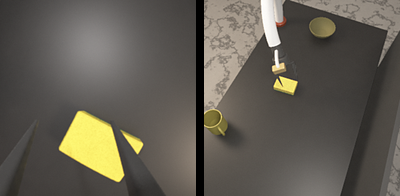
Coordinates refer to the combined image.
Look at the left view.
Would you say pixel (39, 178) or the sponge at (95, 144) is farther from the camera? pixel (39, 178)
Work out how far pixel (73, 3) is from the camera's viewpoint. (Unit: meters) 0.279 m
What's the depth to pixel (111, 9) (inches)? 10.5 in
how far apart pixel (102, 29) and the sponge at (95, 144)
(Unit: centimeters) 20.6 cm
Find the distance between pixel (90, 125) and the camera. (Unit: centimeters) 22.6 cm
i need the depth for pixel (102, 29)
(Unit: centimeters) 26.8 cm
